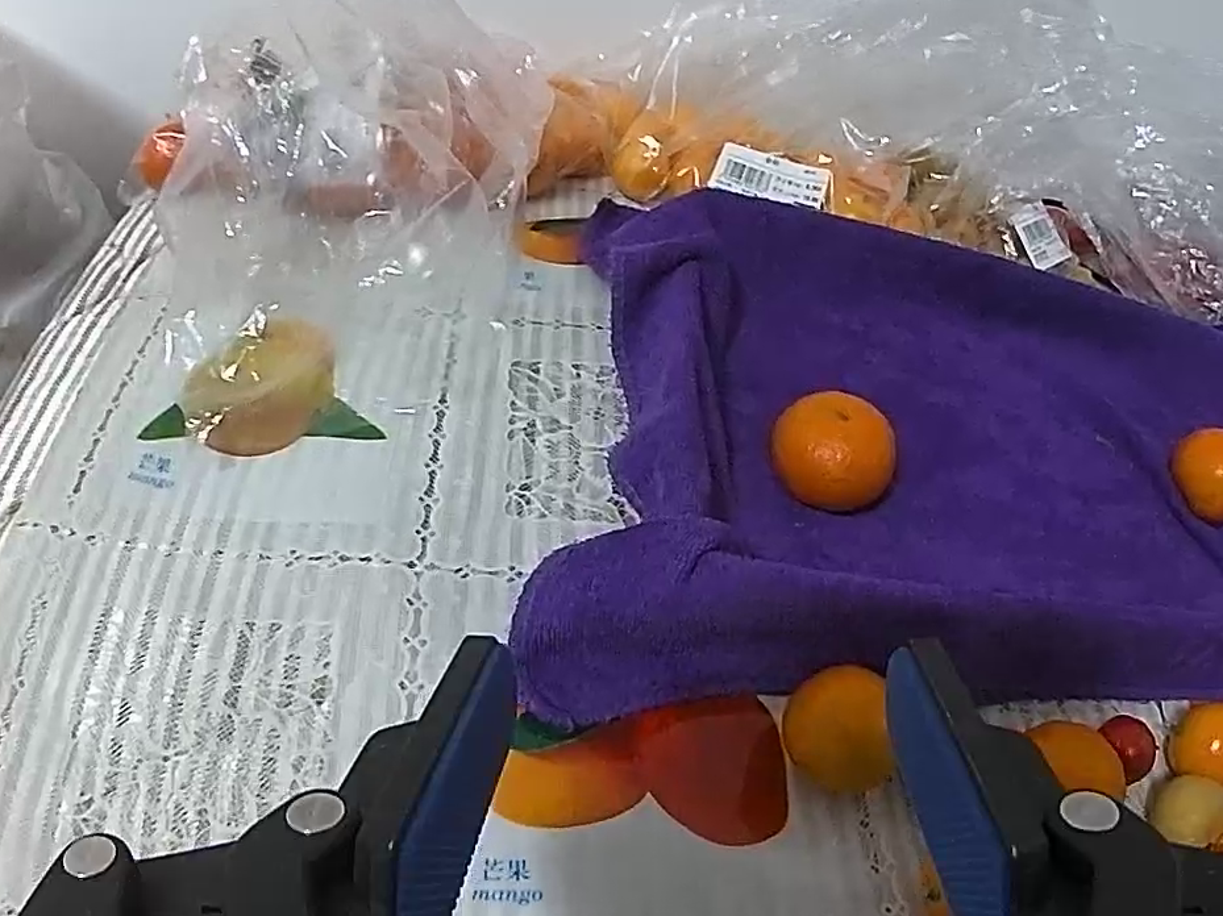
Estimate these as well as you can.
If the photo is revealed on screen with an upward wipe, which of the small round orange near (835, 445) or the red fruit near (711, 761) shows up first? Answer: The red fruit.
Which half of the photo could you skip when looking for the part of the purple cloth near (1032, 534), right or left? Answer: Left.
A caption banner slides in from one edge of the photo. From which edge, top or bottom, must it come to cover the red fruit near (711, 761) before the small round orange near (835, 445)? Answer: Bottom.
